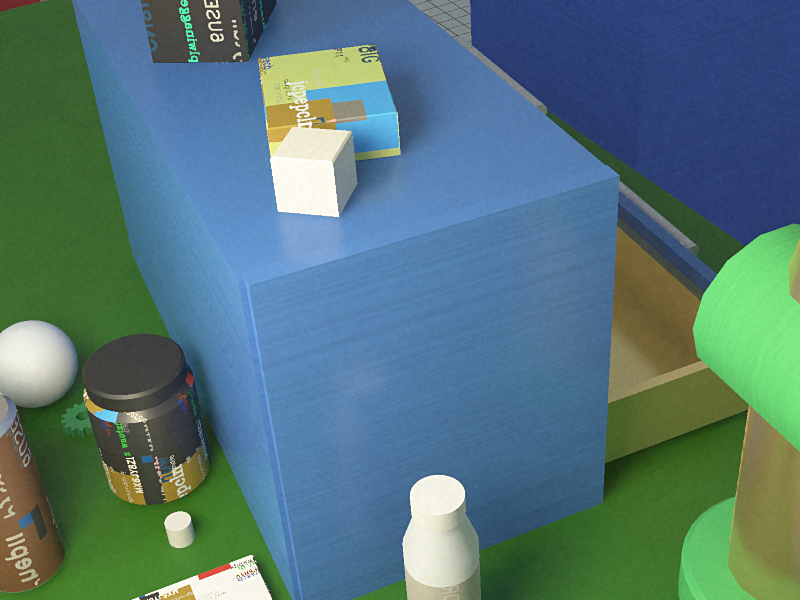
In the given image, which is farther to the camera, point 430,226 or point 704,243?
point 704,243

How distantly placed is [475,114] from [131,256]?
0.470 metres

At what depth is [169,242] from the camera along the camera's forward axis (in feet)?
2.653

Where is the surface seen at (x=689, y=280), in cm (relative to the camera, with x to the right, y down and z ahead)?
(21.5, -1.4, 88.8)

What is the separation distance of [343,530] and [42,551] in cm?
20.2

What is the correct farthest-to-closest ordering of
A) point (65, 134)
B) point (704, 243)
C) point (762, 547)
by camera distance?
point (65, 134) → point (704, 243) → point (762, 547)

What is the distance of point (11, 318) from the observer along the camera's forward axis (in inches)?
40.16

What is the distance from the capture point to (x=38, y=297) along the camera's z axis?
1042mm

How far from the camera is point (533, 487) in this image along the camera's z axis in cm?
76.8

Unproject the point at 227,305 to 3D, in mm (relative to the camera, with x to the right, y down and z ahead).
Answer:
(-94, 3, 652)

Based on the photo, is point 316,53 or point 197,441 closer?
point 316,53

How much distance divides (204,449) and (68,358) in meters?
0.145

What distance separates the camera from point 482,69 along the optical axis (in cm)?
77.0

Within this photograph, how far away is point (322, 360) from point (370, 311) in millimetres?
37

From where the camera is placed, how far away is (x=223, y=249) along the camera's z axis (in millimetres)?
621

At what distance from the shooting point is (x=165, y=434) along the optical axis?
31.21 inches

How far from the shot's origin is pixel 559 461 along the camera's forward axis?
76.4 centimetres

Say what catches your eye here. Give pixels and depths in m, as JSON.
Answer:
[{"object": "cube", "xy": [314, 171], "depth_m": 0.624}, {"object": "box", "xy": [331, 98], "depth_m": 0.689}]
